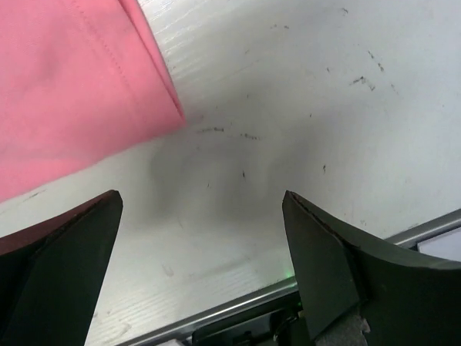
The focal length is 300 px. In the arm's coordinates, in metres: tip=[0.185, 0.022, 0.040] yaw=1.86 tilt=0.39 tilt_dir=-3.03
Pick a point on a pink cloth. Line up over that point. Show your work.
Pink cloth: pixel (69, 82)
Spot straight below the gripper: (199, 164)
Error right in the image ~ -0.064 m
Error up in the image ~ 0.050 m
Image right, in the arm's axes = (cos(yaw), sin(yaw)) = (cos(1.86), sin(1.86)) = (-0.285, 0.958)
Image up, in the arm's axes = (-sin(yaw), cos(yaw)) = (-0.958, -0.285)
Move = error right * image right + error up * image up = -0.064 * (-0.285, 0.958) + 0.050 * (-0.958, -0.285) = (-0.030, -0.076) m
New position = tip + move = (0.185, 0.022) + (-0.030, -0.076) = (0.155, -0.054) m
Length of the move = sqrt((-0.030)**2 + (-0.076)**2) = 0.082 m
Lined up before moving (within 0.02 m)? 0.082 >= 0.02, so no
